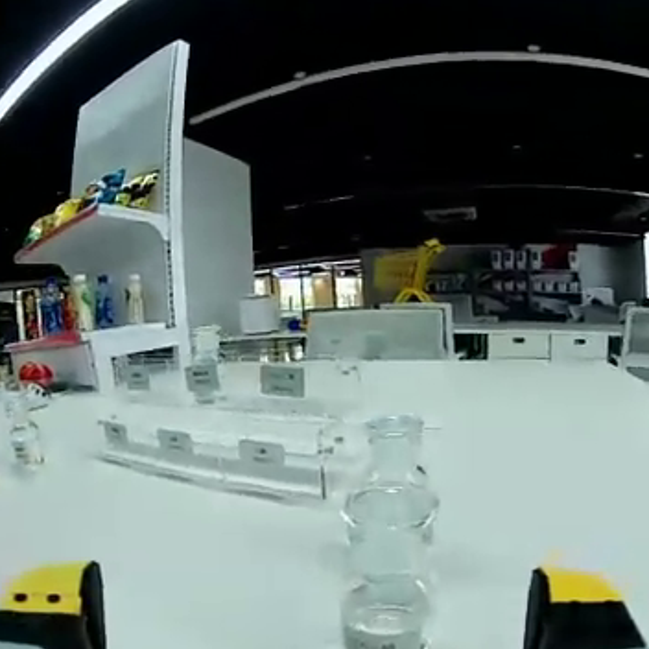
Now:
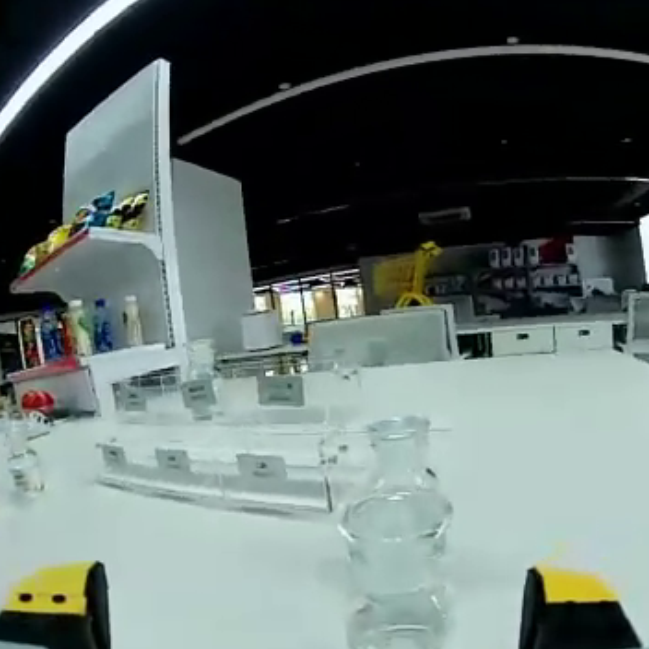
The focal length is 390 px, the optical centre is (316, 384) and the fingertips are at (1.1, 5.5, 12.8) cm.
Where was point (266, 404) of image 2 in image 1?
[268, 393]
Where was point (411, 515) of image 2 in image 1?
[405, 507]
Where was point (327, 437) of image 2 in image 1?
[325, 428]
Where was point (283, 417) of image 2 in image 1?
[283, 406]
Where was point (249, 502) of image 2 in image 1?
[247, 485]
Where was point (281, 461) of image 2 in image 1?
[280, 449]
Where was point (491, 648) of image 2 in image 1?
[482, 642]
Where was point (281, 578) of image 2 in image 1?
[277, 558]
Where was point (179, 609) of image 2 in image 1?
[179, 584]
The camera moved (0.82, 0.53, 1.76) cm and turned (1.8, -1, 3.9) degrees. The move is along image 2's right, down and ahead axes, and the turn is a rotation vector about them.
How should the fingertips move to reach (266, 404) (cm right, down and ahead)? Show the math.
In image 1: (268, 393)
Lens distortion: small
Corrected for the turn = (268, 393) rotated by (-1.8, 1, -3.9) degrees = (276, 408)
Parallax in x = 276 - 266 = 10 px
Pixels from centre = 276 - 316 = -40 px
Depth = (focal length * move right - pixels from centre * move ahead) / parallax = (390 * 0.82 - (-40) * 1.76) / 10 = (319.8 - (-70.4)) / 10 = 390.2 / 10 = 39.0 cm
Right of the camera = (x - centre x) * depth / focal length = (266 - 316) * 39.0 / 390 = -5.0 cm
Down from the camera = (y - centre y) * depth / focal length = (404 - 384) * 39.0 / 390 = 2.0 cm
Offset = (right, down, depth) - fingertips = (-5.0, 2.0, 39.0) - (1.1, 5.5, 12.8) = (-6.1, -3.5, 26.2) cm
Would closing now pinch that exact spot? no
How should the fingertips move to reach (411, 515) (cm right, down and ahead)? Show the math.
In image 1: (405, 507)
Lens distortion: small
Corrected for the turn = (405, 507) rotated by (-1.8, 1, -3.9) degrees = (422, 514)
Parallax in x = 422 - 411 = 11 px
Pixels from centre = 422 - 316 = 106 px
Depth = (focal length * move right - pixels from centre * move ahead) / parallax = (390 * 0.82 - 106 * 1.76) / 11 = (319.8 - 186.56) / 11 = 133.24 / 11 = 12.1 cm
Right of the camera ≈ 3.2 cm
Down from the camera ≈ 4.3 cm
Offset = (right, down, depth) - fingertips = (3.2, 4.3, 12.1) - (1.1, 5.5, 12.8) = (2.1, -1.2, -0.7) cm
Would closing now pinch that exact spot? maybe
